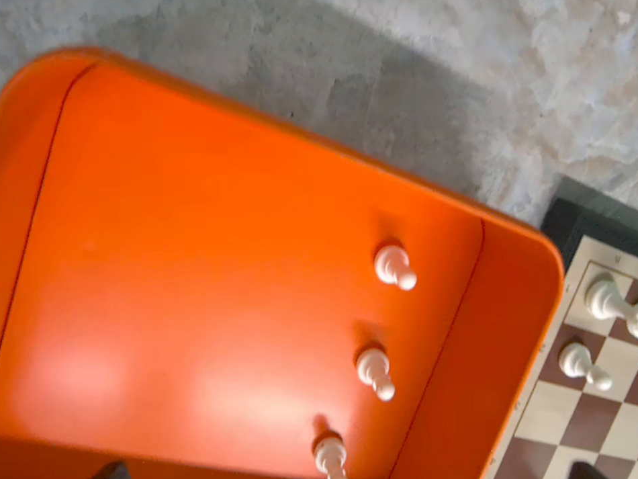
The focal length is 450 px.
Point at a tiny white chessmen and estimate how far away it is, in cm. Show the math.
Location: (372, 361)
Endpoints: (369, 347), (380, 400)
Span in pixels = sqrt((380 - 369)^2 + (400 - 347)^2) = 54 px
Actual span ≈ 2.4 cm
Distance = focal length * actual span / span in pixels = 450 * 2.4 / 54 = 20.0 cm
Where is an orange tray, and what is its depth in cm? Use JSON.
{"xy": [170, 303], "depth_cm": 18.6}
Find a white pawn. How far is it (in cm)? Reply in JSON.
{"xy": [573, 359], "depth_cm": 22.6}
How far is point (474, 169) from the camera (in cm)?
21.2
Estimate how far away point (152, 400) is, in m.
0.193
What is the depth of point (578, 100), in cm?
21.8
